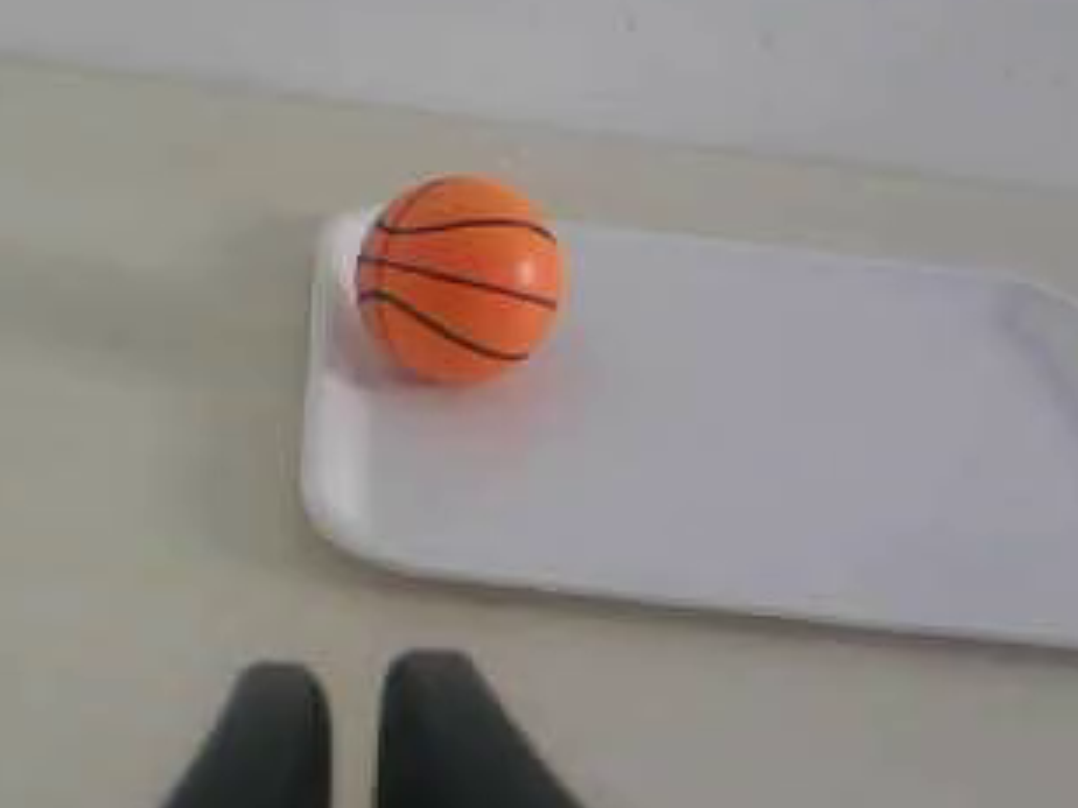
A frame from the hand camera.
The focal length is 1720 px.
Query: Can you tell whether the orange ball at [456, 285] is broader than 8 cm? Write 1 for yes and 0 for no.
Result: 0
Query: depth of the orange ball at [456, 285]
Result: about 18.9 in
